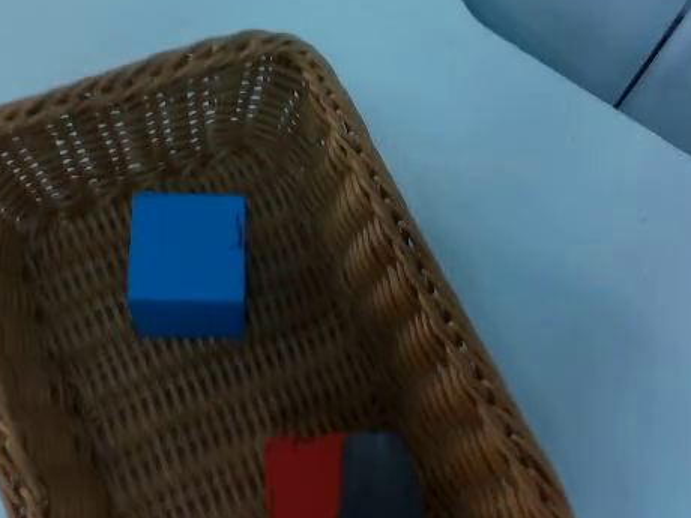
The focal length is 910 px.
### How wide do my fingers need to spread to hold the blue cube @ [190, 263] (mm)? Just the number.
50

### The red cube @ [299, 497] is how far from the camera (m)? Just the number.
0.349

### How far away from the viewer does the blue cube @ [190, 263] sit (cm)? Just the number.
38.3

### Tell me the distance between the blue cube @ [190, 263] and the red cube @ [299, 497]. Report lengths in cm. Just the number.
10.5

